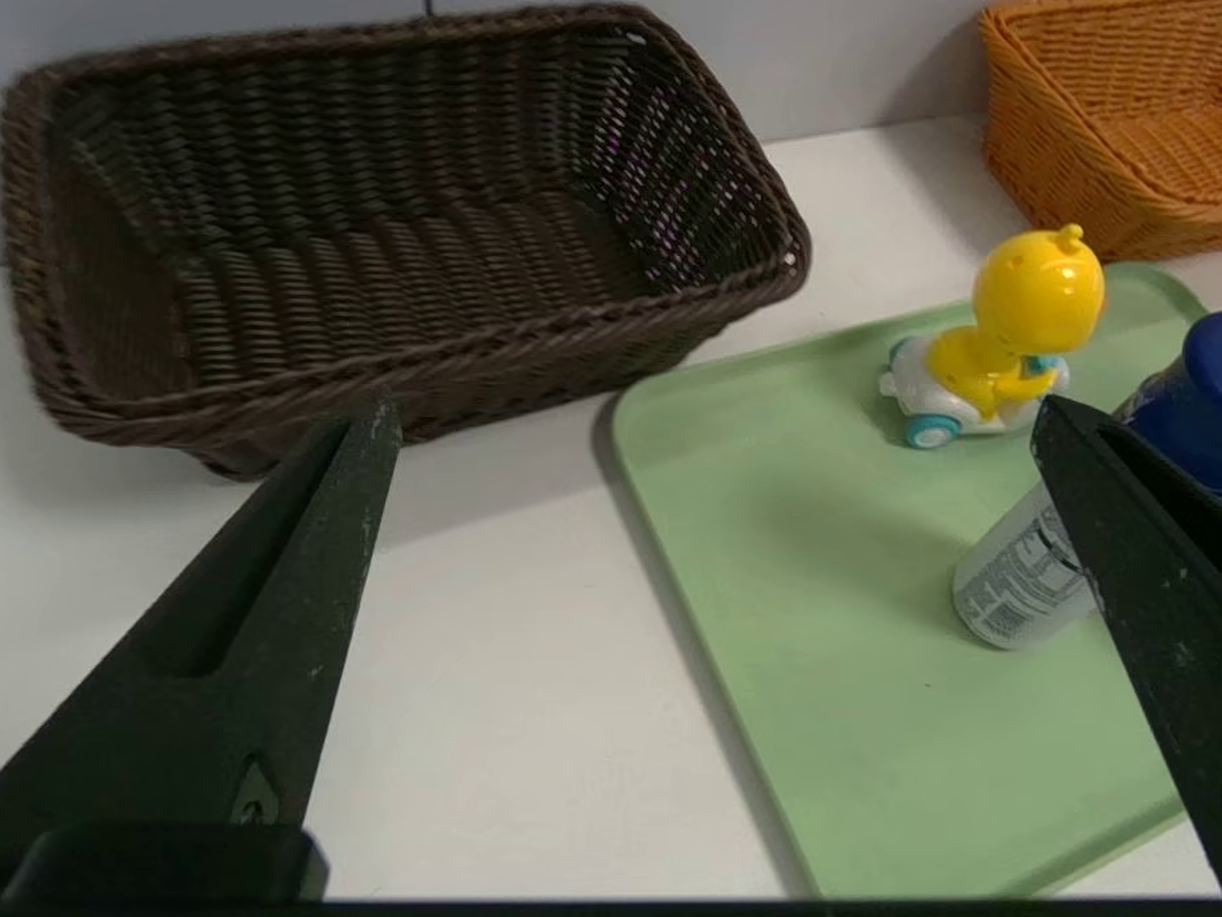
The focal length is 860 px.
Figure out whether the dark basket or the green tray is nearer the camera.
The green tray.
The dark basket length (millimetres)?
303 millimeters.
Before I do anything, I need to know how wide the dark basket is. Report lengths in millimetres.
192 millimeters.
